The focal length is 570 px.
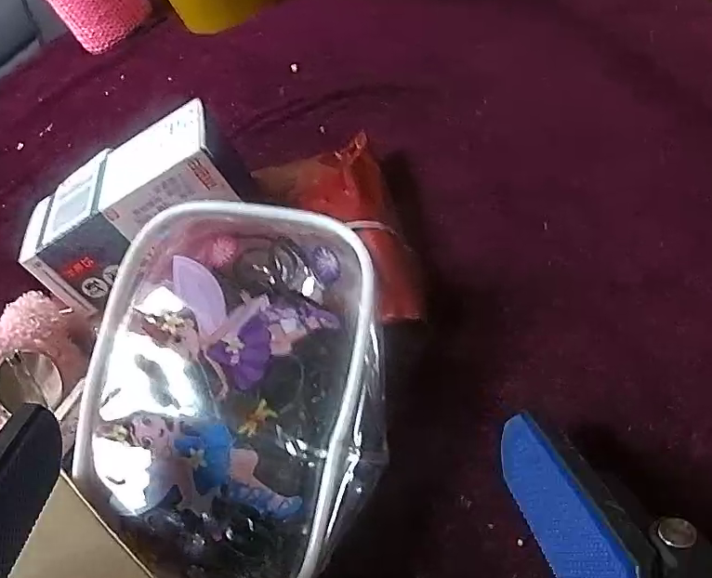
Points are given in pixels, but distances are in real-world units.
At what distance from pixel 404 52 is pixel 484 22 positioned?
43mm

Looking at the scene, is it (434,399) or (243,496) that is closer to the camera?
(243,496)

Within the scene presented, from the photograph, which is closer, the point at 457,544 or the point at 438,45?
the point at 457,544

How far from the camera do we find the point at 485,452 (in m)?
0.139

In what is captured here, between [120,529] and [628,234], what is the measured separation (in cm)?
16.0

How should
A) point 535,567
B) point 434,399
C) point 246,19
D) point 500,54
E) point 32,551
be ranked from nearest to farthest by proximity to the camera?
point 32,551
point 535,567
point 434,399
point 500,54
point 246,19

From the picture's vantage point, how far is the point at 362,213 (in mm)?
175

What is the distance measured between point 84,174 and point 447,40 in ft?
0.578

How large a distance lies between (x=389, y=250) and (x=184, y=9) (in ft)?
1.027

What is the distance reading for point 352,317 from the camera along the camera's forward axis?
0.421ft

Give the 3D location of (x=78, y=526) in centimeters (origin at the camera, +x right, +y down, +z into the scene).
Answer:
(-5.8, 5.3, 10.6)

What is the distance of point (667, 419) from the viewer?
0.408 feet

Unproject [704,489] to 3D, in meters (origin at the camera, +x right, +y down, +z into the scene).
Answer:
(0.083, 0.048, 0.111)

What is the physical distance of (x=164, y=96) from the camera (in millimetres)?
340

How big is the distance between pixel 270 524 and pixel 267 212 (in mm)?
74

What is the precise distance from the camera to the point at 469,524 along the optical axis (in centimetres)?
12.9

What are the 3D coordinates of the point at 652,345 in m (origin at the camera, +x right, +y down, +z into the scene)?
(0.079, 0.016, 0.137)

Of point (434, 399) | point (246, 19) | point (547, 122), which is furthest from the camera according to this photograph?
point (246, 19)

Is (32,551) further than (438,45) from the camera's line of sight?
No

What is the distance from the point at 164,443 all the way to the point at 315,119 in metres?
0.176

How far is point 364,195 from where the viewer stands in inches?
7.13

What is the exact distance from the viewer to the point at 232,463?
0.120m

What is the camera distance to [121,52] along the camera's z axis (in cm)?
43.0
